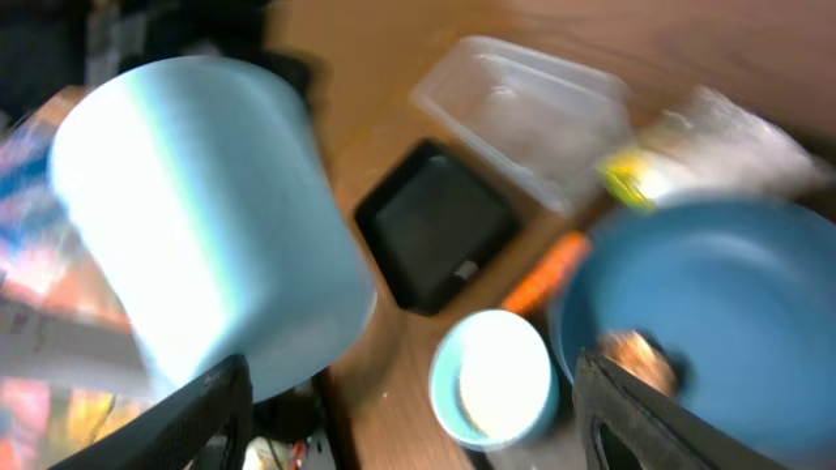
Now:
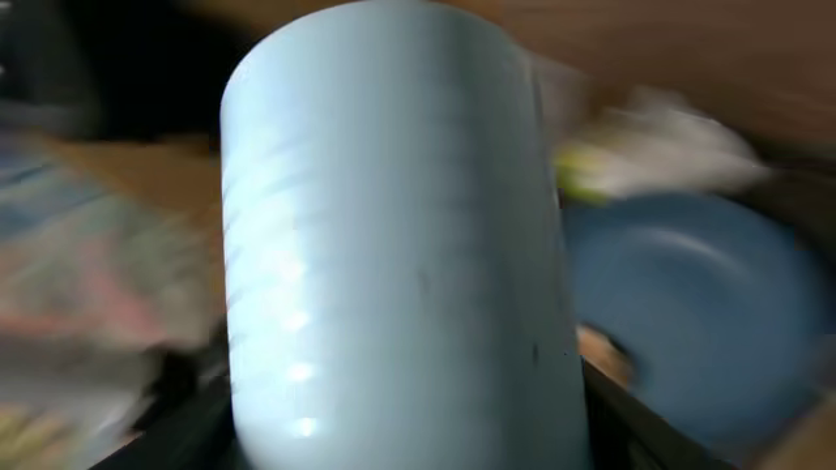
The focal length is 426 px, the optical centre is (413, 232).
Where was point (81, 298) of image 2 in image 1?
hidden
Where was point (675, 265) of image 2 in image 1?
[734, 272]
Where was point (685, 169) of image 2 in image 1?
[742, 172]
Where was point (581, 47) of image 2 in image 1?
[632, 54]
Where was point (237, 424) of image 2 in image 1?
moved
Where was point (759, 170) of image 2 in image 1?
[830, 171]
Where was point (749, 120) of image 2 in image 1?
[818, 119]
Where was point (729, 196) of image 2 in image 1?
[795, 200]
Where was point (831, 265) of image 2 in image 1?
out of view
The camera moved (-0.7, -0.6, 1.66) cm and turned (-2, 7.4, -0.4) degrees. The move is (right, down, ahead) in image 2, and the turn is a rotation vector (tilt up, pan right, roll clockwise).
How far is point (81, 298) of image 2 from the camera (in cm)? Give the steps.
Match in image 1: hidden, so can't triangulate
Estimated depth: about 93.2 cm
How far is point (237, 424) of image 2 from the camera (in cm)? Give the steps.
Match in image 1: it moved, so can't triangulate
Estimated depth: about 7.4 cm
